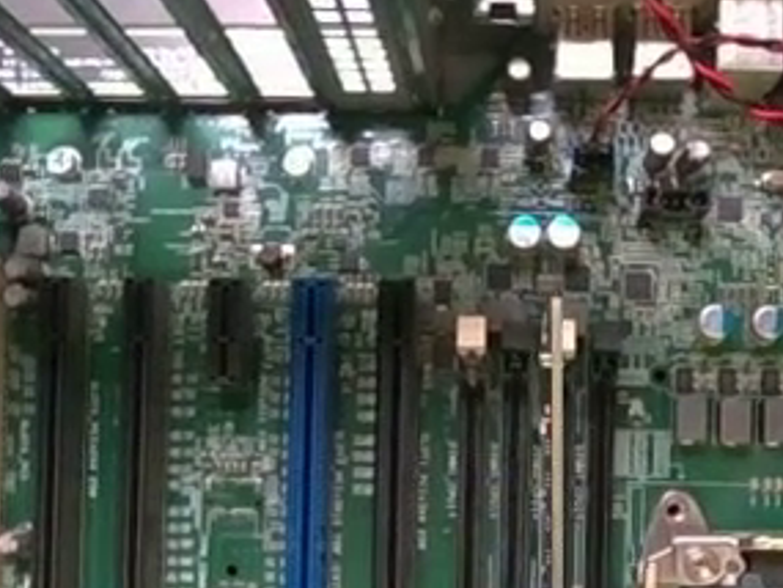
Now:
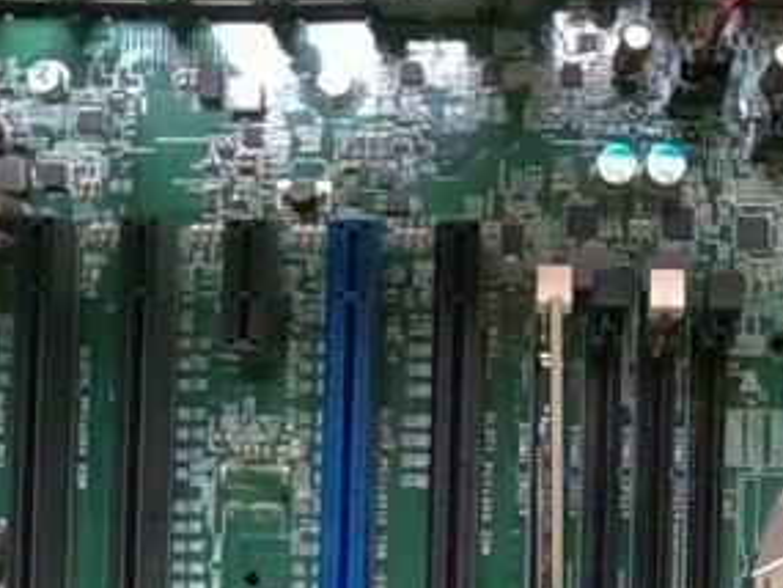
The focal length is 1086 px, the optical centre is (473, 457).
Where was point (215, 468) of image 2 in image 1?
[201, 480]
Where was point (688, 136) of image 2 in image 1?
[585, 206]
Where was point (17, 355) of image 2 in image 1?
[40, 389]
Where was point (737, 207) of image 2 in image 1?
[625, 265]
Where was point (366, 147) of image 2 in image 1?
[323, 217]
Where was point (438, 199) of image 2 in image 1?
[381, 259]
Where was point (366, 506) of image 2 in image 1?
[324, 511]
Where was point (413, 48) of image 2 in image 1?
[361, 135]
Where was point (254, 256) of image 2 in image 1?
[231, 308]
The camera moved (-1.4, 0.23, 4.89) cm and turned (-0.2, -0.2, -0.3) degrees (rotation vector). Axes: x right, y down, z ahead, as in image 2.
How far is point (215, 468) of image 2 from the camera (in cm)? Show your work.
Same point in image 1: (201, 480)
Lens distortion: small
Without the rotation = (201, 480) rotated by (0.2, 0.2, 0.3) degrees = (205, 475)
Parallax in x = 205 − 215 = -10 px
Pixels from centre = 205 − 473 = -268 px
Depth = (focal length × move right − pixels from centre × move ahead) ÷ parallax = (1086 × (-1.4) − (-268) × 4.89) ÷ (-10) = (-1520.4 − (-1310.52)) ÷ (-10) = -209.88 ÷ (-10) = 21.0 cm
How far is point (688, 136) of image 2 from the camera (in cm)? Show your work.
Same point in image 1: (585, 206)
Lens distortion: small
Without the rotation = (585, 206) rotated by (0.2, 0.2, 0.3) degrees = (590, 203)
Parallax in x = 590 − 688 = -98 px
Pixels from centre = 590 − 473 = 117 px
Depth = (focal length × move right − pixels from centre × move ahead) ÷ parallax = (1086 × (-1.4) − 117 × 4.89) ÷ (-98) = (-1520.4 − 572.13) ÷ (-98) = -2092.53 ÷ (-98) = 21.4 cm
